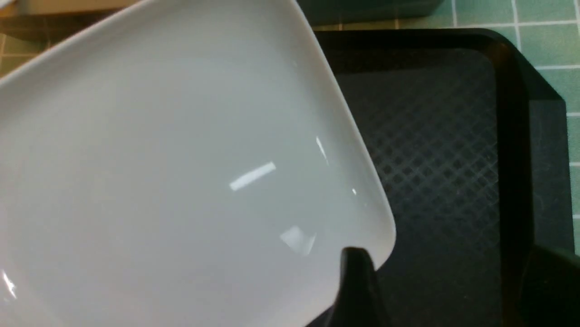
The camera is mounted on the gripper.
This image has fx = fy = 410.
Q1. Along the viewing direction, how far away is the point at (481, 98)? Reply in plain English.
A1. The camera is 33.1 cm from the point at (481, 98).

Q2. I want to know how far the point at (545, 227) is from the camera. Reply in plain English.
A2. 27.5 cm.

Q3. What is the depth value of the point at (529, 61)? Reply in plain English.
A3. Close to 33.5 cm.

Q4. Checking: how far is the point at (352, 81) from my camera right now? Reply in plain English.
A4. 35.0 cm, roughly.

Q5. What's the distance to the point at (521, 77) from the camera position? Reply in plain English.
A5. Approximately 30.8 cm.

Q6. Does the point at (84, 17) lie beyond 19 cm of the camera? Answer yes or no.
A6. yes

Q7. How far is the point at (417, 68) from where the picture was taken? Reply in plain English.
A7. Roughly 34.4 cm.

